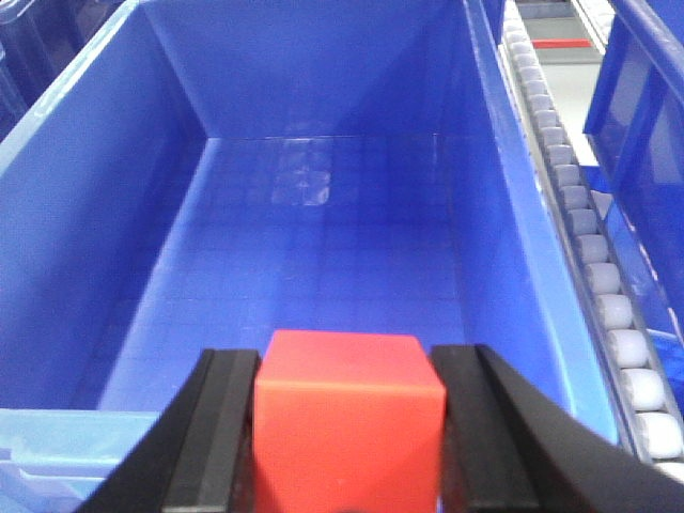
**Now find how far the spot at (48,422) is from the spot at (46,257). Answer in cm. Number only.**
19.9

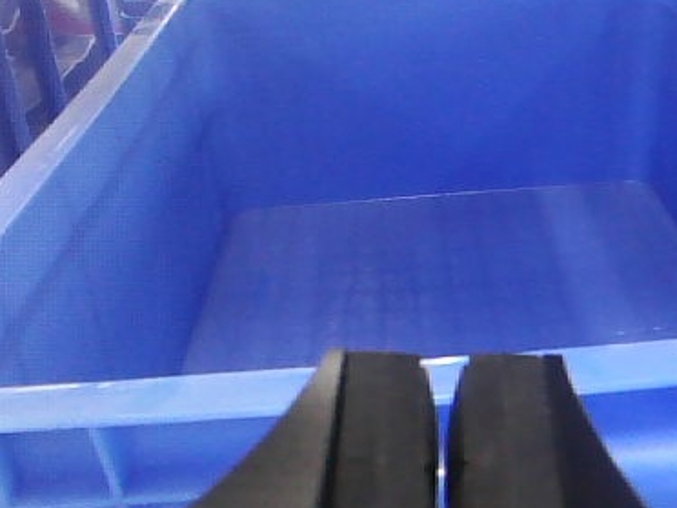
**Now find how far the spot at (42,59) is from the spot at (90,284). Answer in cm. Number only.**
43.7

